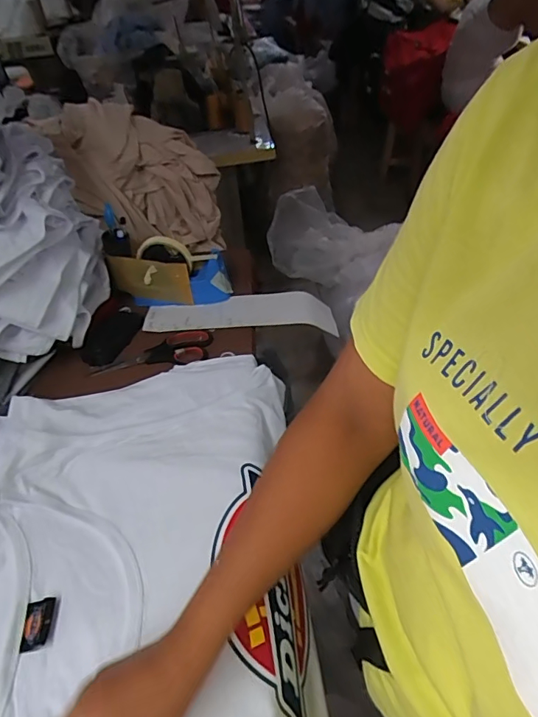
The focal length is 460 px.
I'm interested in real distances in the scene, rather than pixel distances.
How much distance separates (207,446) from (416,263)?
1.191 feet

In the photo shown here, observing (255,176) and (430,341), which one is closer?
(430,341)

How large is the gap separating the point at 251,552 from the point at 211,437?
8.52 inches

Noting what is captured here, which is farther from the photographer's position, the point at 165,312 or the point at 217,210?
the point at 217,210

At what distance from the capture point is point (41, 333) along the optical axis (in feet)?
1.976

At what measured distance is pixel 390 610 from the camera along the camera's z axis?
1.047 feet

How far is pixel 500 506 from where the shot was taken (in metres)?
0.201

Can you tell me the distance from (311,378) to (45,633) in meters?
1.418

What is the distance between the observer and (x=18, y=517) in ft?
1.597

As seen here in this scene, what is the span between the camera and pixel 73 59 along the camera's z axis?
5.367 ft

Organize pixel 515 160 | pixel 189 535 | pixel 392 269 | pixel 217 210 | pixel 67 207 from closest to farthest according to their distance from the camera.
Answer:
pixel 515 160 → pixel 392 269 → pixel 189 535 → pixel 67 207 → pixel 217 210

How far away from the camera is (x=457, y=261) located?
0.756ft

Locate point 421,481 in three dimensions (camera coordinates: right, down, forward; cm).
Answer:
(7.9, 6.4, 23.8)

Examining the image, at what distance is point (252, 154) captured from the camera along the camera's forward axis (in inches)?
58.84

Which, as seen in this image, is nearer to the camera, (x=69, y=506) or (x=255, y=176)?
(x=69, y=506)

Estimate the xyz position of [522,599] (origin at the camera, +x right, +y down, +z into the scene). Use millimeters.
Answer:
(103, 98, 185)

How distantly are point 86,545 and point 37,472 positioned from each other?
0.357ft

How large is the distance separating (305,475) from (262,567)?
0.077 m

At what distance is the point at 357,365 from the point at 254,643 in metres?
0.262

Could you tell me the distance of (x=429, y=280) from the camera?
0.817 ft

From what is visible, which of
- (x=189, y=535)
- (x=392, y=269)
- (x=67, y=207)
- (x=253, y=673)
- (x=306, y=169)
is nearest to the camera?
(x=392, y=269)

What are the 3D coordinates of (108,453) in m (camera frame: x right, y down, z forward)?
(-0.191, 0.113, 0.543)

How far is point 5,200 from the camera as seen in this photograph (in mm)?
546
